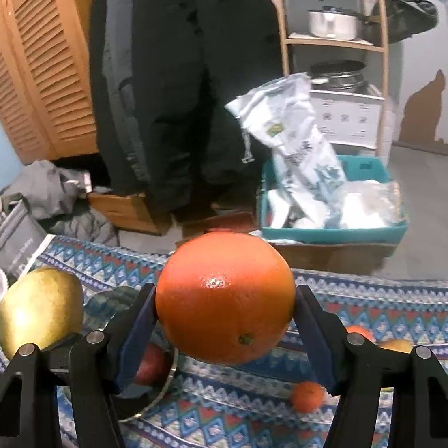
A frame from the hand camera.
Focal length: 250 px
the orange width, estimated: 0.059 m
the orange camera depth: 0.091 m
